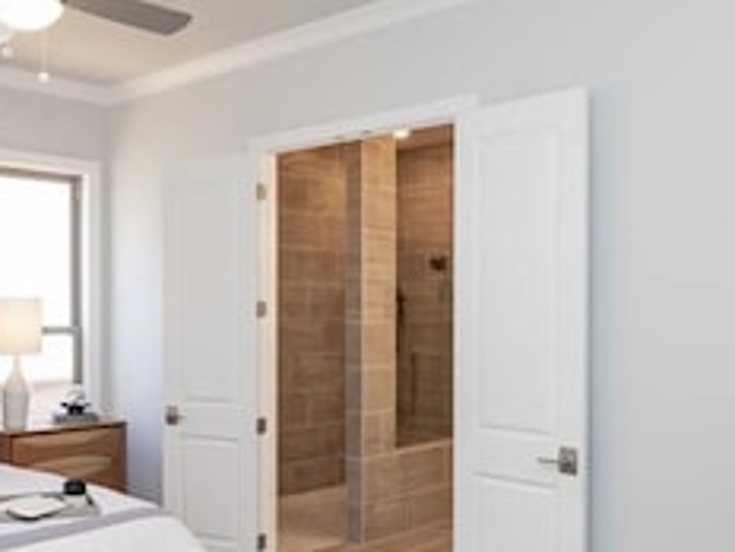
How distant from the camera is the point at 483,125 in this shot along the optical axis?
155 inches

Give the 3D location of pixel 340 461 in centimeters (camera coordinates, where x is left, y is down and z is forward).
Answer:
(26, 146, 706)

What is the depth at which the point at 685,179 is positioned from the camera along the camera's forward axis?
11.7 feet

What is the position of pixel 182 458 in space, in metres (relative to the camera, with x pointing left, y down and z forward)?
(1.05, 1.02, 4.83)

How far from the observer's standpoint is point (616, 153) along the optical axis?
3719 millimetres

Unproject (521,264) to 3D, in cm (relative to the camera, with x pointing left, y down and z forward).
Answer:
(-57, -4, 381)

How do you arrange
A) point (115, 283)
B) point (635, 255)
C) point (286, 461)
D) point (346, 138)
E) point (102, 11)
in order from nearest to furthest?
point (102, 11), point (635, 255), point (346, 138), point (115, 283), point (286, 461)

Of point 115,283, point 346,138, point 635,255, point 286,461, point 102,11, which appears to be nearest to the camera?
point 102,11

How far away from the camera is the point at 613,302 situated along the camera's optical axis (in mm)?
3706

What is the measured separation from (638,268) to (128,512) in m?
2.13

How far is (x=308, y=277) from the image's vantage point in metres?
6.76

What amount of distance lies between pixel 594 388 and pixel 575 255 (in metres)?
0.53

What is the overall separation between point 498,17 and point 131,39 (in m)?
1.79

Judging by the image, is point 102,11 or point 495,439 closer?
point 102,11

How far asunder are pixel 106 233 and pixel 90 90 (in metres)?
0.89

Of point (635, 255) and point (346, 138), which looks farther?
point (346, 138)

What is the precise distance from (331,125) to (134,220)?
60.8 inches

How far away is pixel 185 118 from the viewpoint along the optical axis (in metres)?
5.11

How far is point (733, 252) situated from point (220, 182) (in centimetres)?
244

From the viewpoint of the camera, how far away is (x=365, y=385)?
5945 millimetres

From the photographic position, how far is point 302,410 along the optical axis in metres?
6.71

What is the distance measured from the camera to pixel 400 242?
7777 mm
